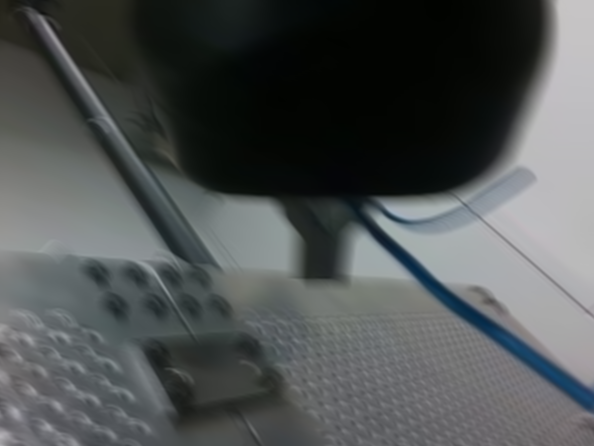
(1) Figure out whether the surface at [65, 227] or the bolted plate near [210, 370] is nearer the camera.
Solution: the bolted plate near [210, 370]
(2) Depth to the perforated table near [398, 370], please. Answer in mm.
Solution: approximately 510 mm
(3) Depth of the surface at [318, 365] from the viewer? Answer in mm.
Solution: approximately 432 mm
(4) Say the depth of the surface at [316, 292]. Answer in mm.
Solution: approximately 537 mm
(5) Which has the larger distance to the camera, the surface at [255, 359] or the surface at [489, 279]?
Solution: the surface at [489, 279]
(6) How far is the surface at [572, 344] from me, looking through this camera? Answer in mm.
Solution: approximately 1270 mm
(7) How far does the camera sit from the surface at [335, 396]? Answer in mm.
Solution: approximately 411 mm
